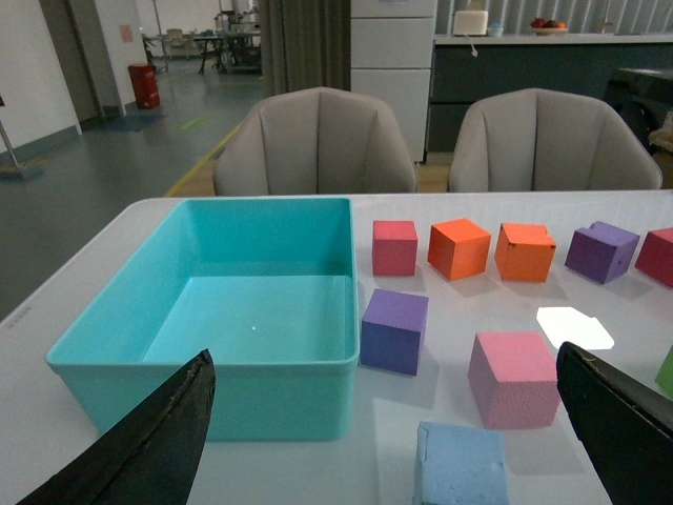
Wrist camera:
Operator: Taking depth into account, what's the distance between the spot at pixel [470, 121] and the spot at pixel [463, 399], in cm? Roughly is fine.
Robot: roughly 83cm
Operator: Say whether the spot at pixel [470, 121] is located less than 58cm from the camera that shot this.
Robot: No.
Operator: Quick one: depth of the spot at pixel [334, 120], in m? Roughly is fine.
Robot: 1.06m or so.
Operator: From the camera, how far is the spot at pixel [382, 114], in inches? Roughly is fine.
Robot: 41in, roughly.
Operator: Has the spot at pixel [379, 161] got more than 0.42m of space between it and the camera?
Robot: Yes.
